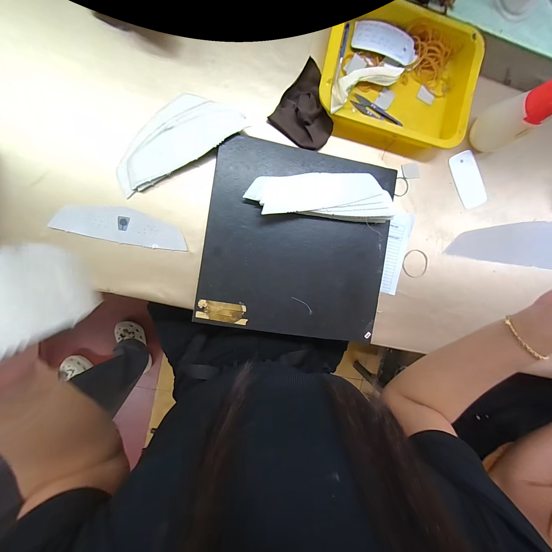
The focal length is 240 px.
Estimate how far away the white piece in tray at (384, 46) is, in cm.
40.0
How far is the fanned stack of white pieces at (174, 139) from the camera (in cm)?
36.8
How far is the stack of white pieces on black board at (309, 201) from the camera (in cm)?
37.3
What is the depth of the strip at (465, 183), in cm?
44.4
